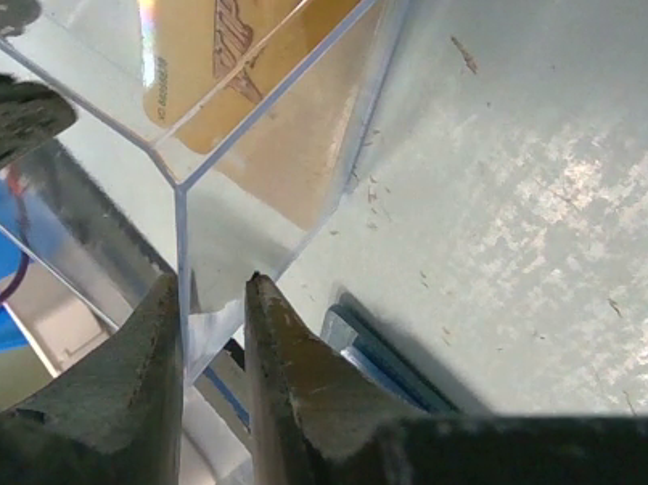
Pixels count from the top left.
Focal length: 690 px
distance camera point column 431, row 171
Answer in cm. 15.0 cm
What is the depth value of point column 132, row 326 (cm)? 10.5 cm
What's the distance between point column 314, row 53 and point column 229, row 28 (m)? 0.027 m
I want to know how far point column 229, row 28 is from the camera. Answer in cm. 13.6 cm
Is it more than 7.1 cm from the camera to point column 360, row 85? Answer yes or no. yes
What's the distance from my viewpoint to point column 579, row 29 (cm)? 10.5 cm
